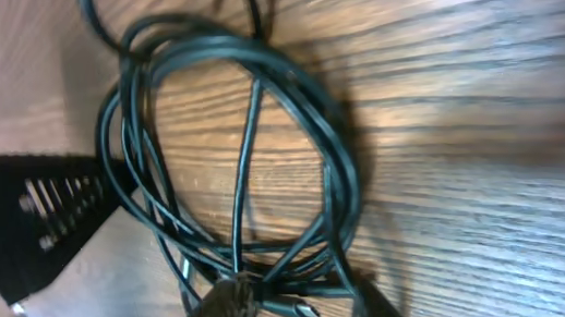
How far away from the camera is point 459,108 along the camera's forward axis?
0.102 meters

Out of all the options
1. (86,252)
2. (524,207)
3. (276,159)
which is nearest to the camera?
(524,207)

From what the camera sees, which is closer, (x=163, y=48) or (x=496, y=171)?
(x=496, y=171)

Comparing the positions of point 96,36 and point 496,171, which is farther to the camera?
point 96,36

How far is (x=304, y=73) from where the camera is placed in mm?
124

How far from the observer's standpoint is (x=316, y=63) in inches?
5.02

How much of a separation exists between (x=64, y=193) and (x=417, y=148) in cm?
17.2

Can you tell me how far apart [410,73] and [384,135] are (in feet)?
0.075

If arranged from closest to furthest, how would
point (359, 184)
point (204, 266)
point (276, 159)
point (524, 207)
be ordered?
1. point (524, 207)
2. point (359, 184)
3. point (276, 159)
4. point (204, 266)

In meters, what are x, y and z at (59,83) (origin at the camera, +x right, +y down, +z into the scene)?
(-0.162, -0.055, 0.268)

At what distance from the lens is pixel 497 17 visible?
0.291 ft

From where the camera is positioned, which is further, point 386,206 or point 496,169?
point 386,206

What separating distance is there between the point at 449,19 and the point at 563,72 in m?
0.032

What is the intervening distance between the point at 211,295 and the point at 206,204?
125 millimetres

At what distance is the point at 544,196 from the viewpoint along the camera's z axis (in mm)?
95

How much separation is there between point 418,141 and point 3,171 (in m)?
0.177

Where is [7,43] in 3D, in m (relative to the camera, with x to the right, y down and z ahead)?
(-0.225, -0.095, 0.303)

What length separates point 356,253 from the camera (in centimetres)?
14.7

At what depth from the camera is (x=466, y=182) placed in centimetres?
10.8

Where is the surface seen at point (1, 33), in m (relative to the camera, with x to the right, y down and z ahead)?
(-0.228, -0.102, 0.302)

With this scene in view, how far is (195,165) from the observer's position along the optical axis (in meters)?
0.196

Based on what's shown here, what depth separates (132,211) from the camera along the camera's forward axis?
21.8cm

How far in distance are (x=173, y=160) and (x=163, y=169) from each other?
12 mm
